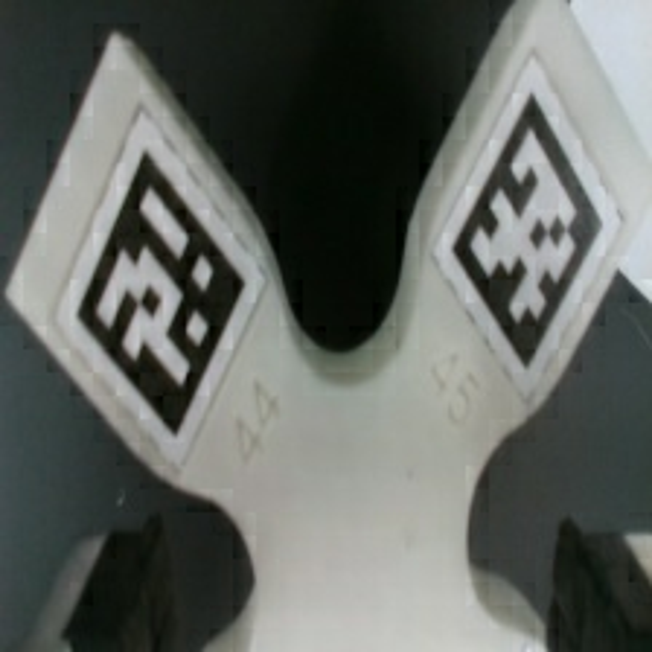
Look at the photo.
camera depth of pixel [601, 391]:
134 millimetres
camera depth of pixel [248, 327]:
84 millimetres
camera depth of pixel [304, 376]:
85 millimetres
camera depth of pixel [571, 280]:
82 millimetres
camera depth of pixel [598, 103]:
78 millimetres
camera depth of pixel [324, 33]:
115 millimetres
